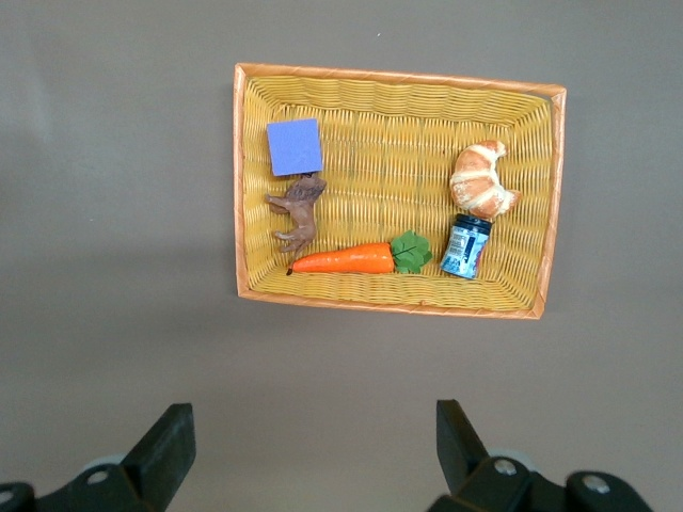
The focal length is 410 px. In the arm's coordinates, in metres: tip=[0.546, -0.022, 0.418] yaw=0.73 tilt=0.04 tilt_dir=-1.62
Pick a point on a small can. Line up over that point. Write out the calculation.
Small can: pixel (471, 229)
Where the gripper would land: (342, 258)
Gap right in the picture ≈ 0.165 m
Gap up in the picture ≈ 0.040 m
Picture right, in the arm's axes = (cos(yaw), sin(yaw)) = (cos(0.73), sin(0.73)) = (0.745, 0.667)
Picture up, in the arm's axes = (-sin(yaw), cos(yaw)) = (-0.667, 0.745)
Move = gap right × picture right + gap up × picture up = 0.165 × (0.745, 0.667) + 0.040 × (-0.667, 0.745) = (0.096, 0.140) m
Goal = tip + move = (0.546, -0.022) + (0.096, 0.140) = (0.642, 0.118) m
Distance to move = √(0.096² + 0.140²) = 0.170 m
Lined up before the move (within 0.02 m)? 0.170 ≥ 0.02, so no
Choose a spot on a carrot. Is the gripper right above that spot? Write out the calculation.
Carrot: pixel (407, 253)
Where the gripper would land: (342, 258)
Gap right in the picture ≈ 0.084 m
Gap up in the picture ≈ 0.009 m
Picture right, in the arm's axes = (cos(yaw), sin(yaw)) = (cos(0.73), sin(0.73)) = (0.745, 0.667)
Picture up, in the arm's axes = (-sin(yaw), cos(yaw)) = (-0.667, 0.745)
Move = gap right × picture right + gap up × picture up = 0.084 × (0.745, 0.667) + 0.009 × (-0.667, 0.745) = (0.057, 0.063) m
Goal = tip + move = (0.546, -0.022) + (0.057, 0.063) = (0.603, 0.041) m
Distance to move = √(0.057² + 0.063²) = 0.085 m
Lined up (within 0.02 m)? 0.085 ≥ 0.02, so no
